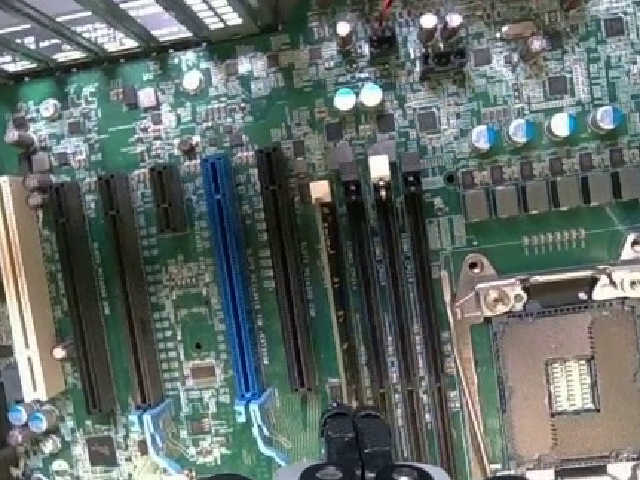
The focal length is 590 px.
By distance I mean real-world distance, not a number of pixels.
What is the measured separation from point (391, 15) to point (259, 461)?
17.4 cm

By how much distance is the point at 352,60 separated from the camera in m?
0.215

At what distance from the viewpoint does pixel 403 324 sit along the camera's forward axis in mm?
213

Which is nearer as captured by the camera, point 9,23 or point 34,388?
point 9,23

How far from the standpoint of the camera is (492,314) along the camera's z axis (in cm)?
20.7

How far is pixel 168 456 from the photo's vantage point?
228mm

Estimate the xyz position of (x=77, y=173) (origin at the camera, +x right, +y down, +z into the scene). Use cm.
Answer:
(-9.5, -2.6, 22.7)

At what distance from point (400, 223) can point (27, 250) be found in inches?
5.55

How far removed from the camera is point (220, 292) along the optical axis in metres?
0.213

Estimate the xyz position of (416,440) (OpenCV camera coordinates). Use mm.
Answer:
(36, 74, 214)

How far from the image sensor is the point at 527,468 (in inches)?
8.30

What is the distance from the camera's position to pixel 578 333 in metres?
0.209

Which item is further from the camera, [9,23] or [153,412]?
[153,412]

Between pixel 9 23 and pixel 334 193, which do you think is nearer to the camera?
pixel 9 23

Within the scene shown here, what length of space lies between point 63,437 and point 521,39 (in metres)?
0.233

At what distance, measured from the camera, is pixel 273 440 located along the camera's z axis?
22.3cm

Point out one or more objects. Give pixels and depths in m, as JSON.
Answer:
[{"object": "open silver processor socket", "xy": [566, 381], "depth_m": 0.211}]

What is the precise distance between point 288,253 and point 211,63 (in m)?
0.078
